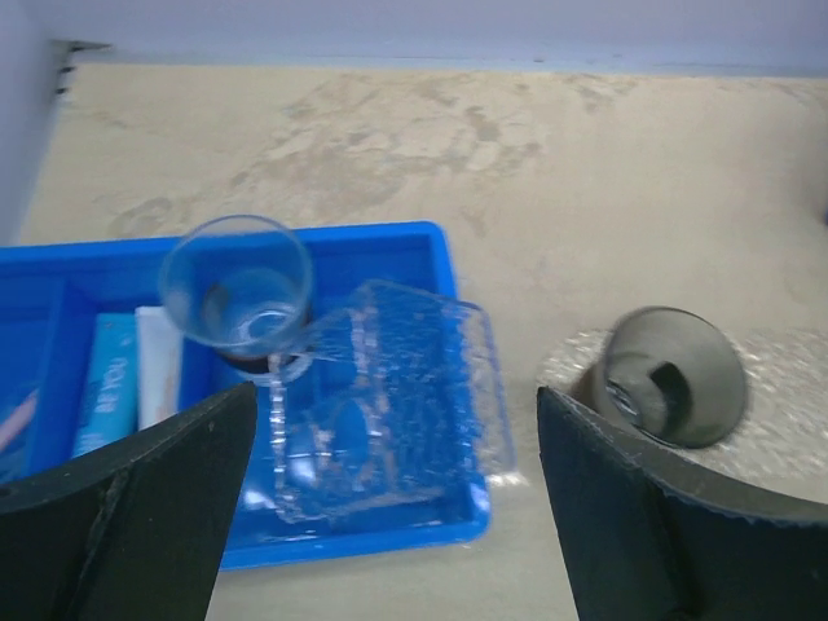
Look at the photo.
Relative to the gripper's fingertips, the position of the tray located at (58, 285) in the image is higher.
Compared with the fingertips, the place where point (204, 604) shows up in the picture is lower.
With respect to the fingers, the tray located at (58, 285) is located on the left.
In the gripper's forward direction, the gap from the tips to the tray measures 6.3 inches.
